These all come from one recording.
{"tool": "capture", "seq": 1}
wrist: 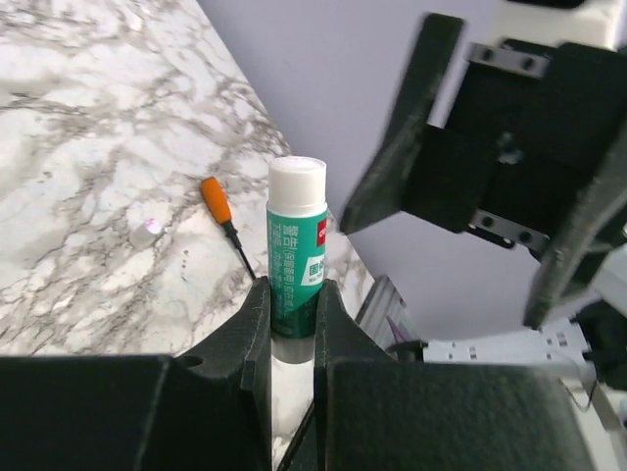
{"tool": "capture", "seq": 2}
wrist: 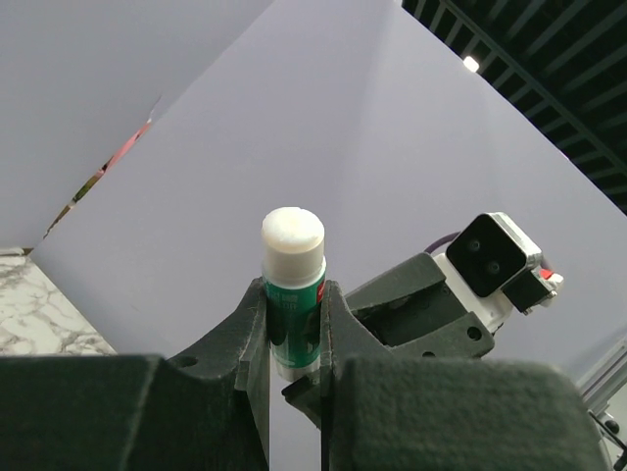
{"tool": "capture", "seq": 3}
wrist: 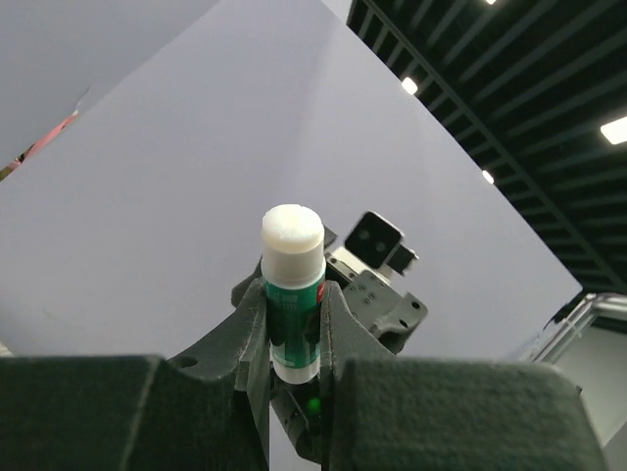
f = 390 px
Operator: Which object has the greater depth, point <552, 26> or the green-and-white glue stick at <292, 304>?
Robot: point <552, 26>
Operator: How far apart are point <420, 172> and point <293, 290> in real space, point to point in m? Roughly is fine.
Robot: 0.76m
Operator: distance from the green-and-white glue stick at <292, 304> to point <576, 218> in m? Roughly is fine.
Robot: 3.15m
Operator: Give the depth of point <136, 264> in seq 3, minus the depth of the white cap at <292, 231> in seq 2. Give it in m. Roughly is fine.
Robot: 0.67m
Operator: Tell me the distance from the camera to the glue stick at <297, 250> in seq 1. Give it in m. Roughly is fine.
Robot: 0.12m
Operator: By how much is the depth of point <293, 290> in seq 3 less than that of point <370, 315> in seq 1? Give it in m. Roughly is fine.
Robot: 0.65m
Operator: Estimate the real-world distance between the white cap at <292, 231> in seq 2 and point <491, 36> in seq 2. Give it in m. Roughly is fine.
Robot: 2.95m
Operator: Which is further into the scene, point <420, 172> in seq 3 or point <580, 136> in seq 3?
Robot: point <580, 136> in seq 3
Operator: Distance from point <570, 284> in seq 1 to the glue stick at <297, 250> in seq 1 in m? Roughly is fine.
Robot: 0.13m
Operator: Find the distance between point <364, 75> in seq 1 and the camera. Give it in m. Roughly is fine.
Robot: 0.69m
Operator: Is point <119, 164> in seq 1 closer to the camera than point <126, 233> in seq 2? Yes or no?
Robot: yes
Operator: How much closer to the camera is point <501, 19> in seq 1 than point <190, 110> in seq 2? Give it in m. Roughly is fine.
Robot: 0.64m
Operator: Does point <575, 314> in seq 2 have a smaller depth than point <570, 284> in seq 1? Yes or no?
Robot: no
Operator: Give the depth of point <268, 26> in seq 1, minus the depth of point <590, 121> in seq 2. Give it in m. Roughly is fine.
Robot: -1.67m
